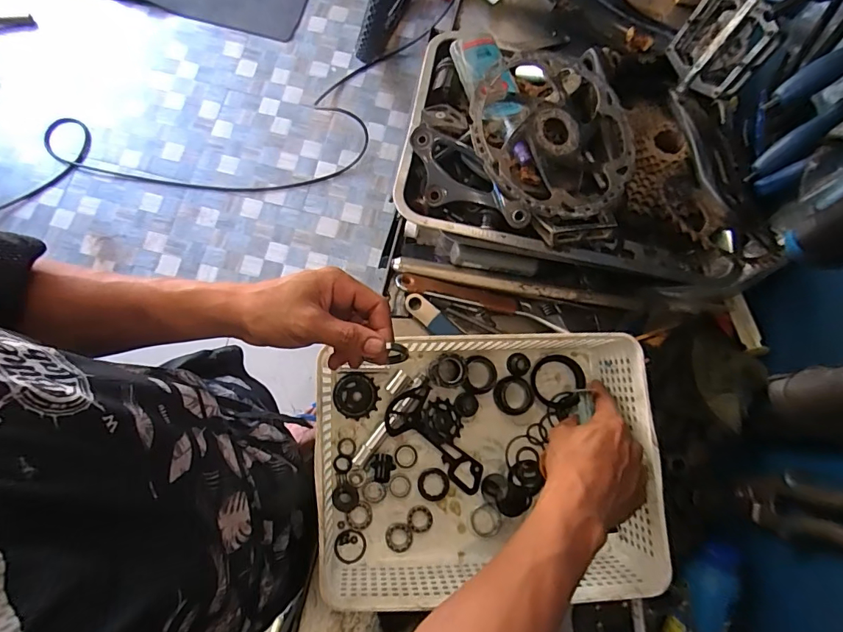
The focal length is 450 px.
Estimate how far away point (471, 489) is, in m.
0.423
